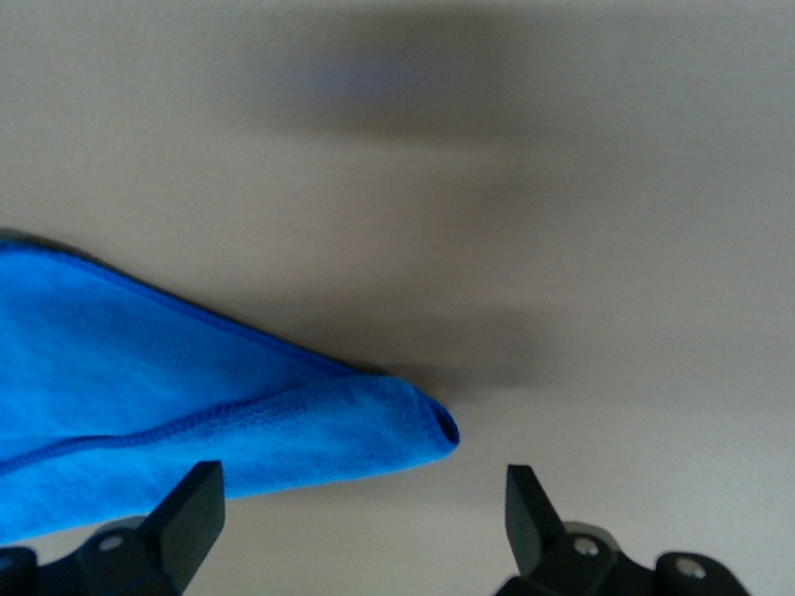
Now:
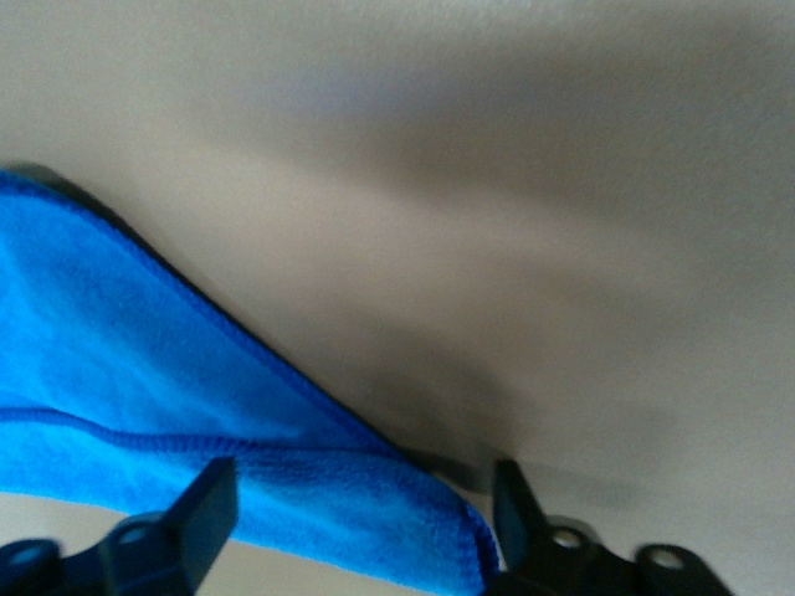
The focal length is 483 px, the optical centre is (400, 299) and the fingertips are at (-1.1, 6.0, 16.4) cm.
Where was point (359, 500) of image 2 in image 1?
[341, 411]
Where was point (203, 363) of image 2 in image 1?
[189, 348]
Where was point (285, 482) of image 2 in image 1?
[280, 417]
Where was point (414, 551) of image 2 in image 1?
[392, 436]
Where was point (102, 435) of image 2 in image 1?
[116, 443]
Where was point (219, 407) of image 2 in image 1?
[212, 379]
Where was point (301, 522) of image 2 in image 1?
[302, 453]
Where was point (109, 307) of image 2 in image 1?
[99, 326]
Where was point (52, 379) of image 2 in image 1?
[59, 409]
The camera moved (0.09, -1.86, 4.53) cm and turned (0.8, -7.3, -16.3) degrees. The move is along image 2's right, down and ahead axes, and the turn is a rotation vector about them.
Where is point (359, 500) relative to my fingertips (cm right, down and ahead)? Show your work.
Same point in image 1: (341, 411)
Lens distortion: small
Corrected for the turn = (341, 411) rotated by (-0.8, 7.3, 16.3) degrees = (372, 404)
Shift in y = 404 - 500 = -96 px
Pixels from centre = 404 - 299 = 105 px
Depth = (focal length · move down - pixels from centre · move ahead) / shift = (483 · (-1.86) - 105 · 4.53) / (-96) = (-898.38 - 475.65) / (-96) = -1374.03 / (-96) = 14.3 cm
Right of the camera = (x - centre x) · depth / focal length = (359 - 400) · 14.3 / 483 = -1.2 cm
Down from the camera = (y - centre y) · depth / focal length = (500 - 299) · 14.3 / 483 = 6.0 cm
From the fingertips = (right, down, depth) - fingertips = (-1.2, 6.0, 14.3) - (-1.1, 6.0, 16.4) = (-0.1, 0.0, -2.1) cm
If I closed now, would that point be between the fingertips? yes
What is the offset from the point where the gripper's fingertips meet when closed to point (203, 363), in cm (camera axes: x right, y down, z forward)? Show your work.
Same point in image 1: (189, 348)
Lens distortion: small
Corrected for the turn = (189, 348) rotated by (-0.8, 7.3, 16.3) degrees = (252, 302)
Shift in y = 302 - 363 = -61 px
Pixels from centre = 302 - 299 = 3 px
Depth = (focal length · move down - pixels from centre · move ahead) / shift = (483 · (-1.86) - 3 · 4.53) / (-61) = (-898.38 - 13.59) / (-61) = -911.97 / (-61) = 15.0 cm
Right of the camera = (x - centre x) · depth / focal length = (203 - 400) · 15.0 / 483 = -6.1 cm
Down from the camera = (y - centre y) · depth / focal length = (363 - 299) · 15.0 / 483 = 2.0 cm
From the fingertips = (right, down, depth) - fingertips = (-6.1, 2.0, 15.0) - (-1.1, 6.0, 16.4) = (-5.0, -4.0, -1.4) cm
If I closed now, would that point be between the fingertips? no
